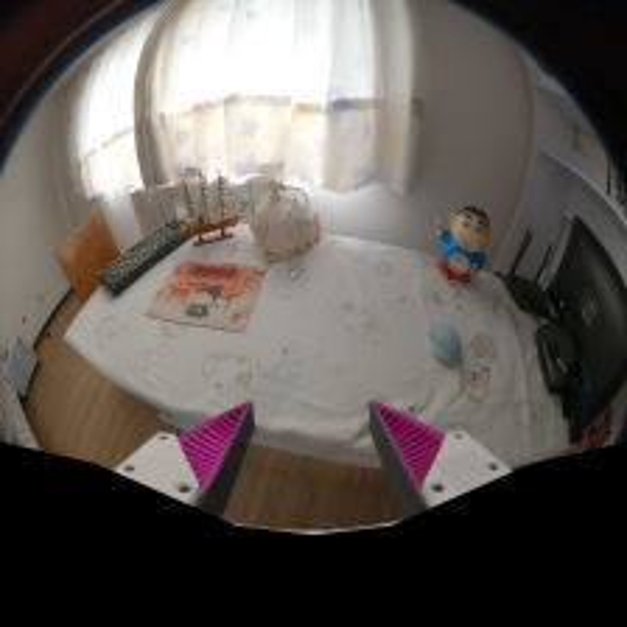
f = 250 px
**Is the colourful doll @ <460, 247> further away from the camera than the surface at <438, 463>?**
Yes.

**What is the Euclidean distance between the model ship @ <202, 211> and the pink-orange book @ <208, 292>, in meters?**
0.257

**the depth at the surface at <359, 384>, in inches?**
15.8

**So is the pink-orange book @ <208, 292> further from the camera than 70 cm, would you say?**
No.

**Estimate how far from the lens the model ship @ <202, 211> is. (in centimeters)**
59.4

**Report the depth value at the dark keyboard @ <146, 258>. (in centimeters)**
55.5

